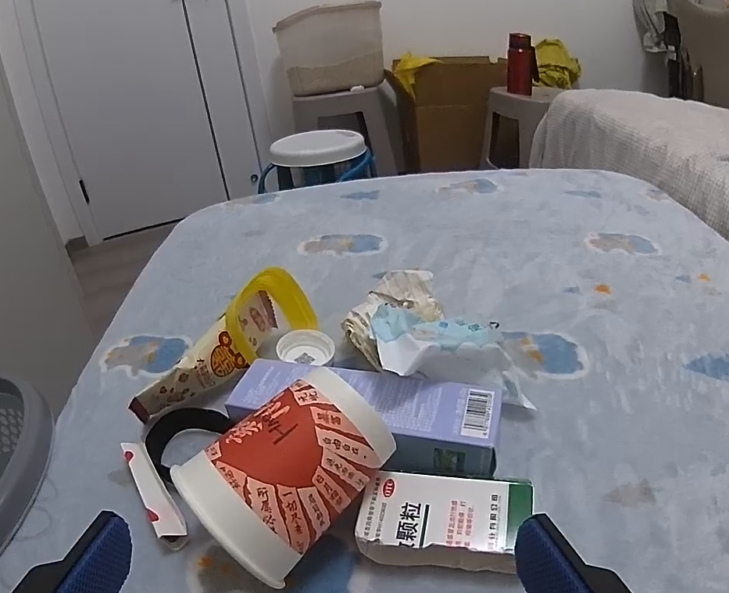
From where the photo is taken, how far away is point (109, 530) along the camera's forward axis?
86 mm

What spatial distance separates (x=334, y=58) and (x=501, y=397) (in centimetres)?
147.8

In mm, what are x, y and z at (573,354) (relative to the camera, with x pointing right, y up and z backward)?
(150, -36, -319)

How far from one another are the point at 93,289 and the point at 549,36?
202.3cm

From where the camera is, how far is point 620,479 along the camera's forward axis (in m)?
0.225

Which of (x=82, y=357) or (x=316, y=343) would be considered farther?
(x=82, y=357)

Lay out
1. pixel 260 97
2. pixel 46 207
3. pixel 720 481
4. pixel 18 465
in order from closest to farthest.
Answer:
pixel 720 481, pixel 18 465, pixel 46 207, pixel 260 97

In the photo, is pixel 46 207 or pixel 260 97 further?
pixel 260 97

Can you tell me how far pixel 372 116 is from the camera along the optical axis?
1.499 metres

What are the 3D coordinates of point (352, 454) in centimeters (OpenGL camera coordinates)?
(-0.4, -6.3, -18.5)

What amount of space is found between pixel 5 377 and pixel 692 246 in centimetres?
71.0

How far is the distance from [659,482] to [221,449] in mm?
232

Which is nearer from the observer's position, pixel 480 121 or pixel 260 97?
pixel 480 121

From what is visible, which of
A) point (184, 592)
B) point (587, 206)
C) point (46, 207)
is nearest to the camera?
point (184, 592)

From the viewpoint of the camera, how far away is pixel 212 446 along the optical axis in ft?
0.612

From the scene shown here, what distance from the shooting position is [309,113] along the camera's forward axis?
1485 millimetres

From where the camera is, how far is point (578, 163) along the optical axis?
899 millimetres

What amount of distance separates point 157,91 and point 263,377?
71.37 inches

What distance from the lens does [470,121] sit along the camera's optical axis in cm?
151.3

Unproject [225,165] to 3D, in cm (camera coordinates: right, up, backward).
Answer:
(-55.6, 55.4, -187.5)

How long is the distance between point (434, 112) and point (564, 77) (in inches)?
24.52

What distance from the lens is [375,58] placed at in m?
1.459

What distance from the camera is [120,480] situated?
253 mm
